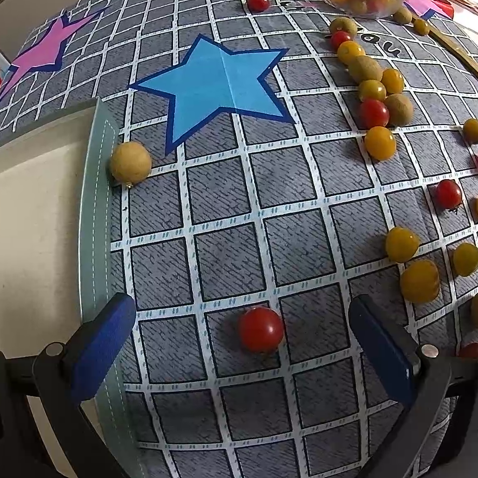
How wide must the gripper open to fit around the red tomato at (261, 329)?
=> 2.2 cm
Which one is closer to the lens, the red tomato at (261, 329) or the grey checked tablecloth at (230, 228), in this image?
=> The red tomato
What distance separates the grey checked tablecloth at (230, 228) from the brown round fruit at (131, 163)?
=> 6.8 cm
